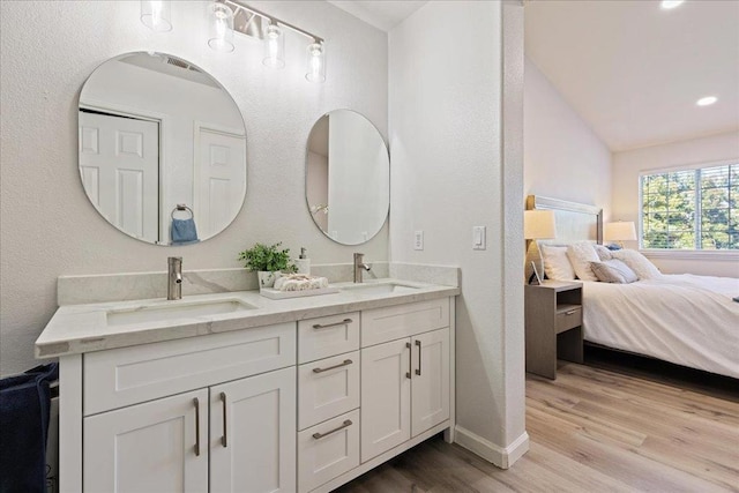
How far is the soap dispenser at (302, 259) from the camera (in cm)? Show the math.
Endpoints: (302, 247), (303, 275)
True size: about 15.2 cm
Size in pixels = sqrt((303 - 302)^2 + (275 - 247)^2) = 28 px
Focal length: about 350 px
Depth = focal length * true size / size in pixels = 350 * 15.2 / 28 = 190.0 cm
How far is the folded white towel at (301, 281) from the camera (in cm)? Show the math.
Endpoints: (274, 282), (328, 282)
True size: about 26.1 cm
Size in pixels = 328 - 274 = 54 px
Depth = focal length * true size / size in pixels = 350 * 26.1 / 54 = 169.2 cm
